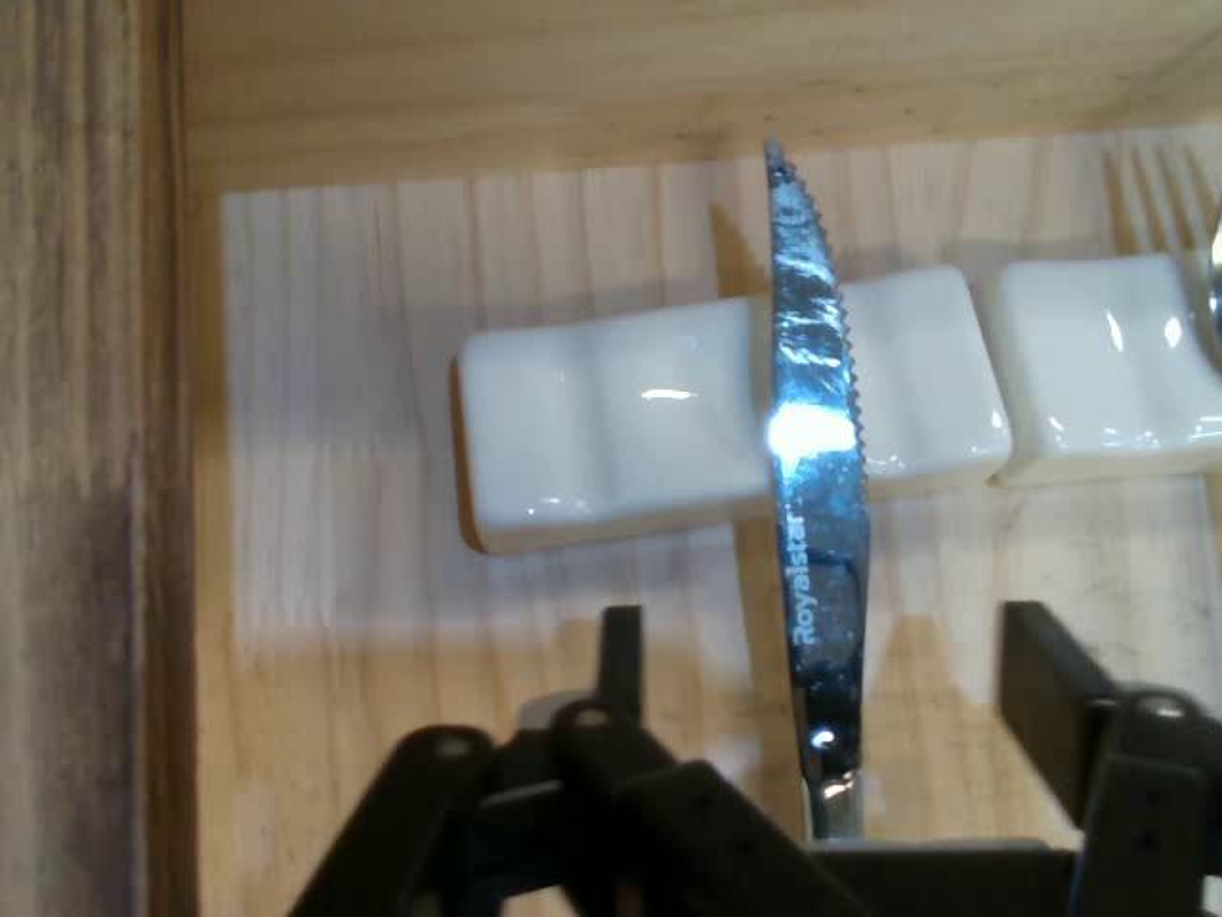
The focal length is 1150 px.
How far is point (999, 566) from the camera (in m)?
0.238
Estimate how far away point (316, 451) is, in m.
0.243
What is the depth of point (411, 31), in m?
0.200
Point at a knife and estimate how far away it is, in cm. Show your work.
Pixel: (812, 421)
Endpoints: (774, 492), (863, 484)
Apparent size = sqrt((863 - 774)^2 + (492 - 484)^2) = 89 px
Real size ≈ 1.7 cm
Distance from the camera = focal length * real size / apparent size = 1150 * 1.7 / 89 = 22.0 cm
